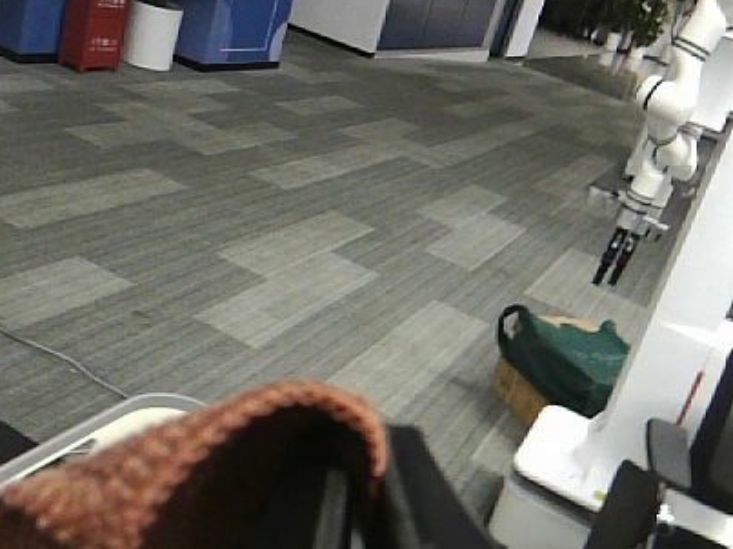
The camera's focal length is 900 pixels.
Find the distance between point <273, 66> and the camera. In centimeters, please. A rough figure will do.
664
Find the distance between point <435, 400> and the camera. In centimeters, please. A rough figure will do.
286
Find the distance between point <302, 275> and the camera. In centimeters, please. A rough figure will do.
344
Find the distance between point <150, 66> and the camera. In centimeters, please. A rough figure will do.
568
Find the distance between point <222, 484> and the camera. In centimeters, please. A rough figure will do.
10
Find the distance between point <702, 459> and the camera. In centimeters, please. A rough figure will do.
167
